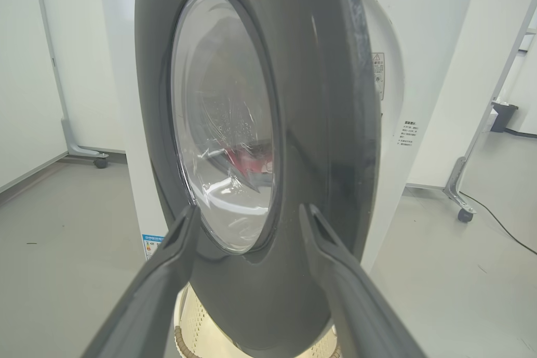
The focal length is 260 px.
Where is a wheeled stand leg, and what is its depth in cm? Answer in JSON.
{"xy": [465, 215], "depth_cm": 95.4}
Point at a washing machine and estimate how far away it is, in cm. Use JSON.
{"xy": [285, 74], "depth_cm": 12.2}
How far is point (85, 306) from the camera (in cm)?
55.7
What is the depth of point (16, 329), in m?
0.495
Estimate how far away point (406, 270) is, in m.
0.714
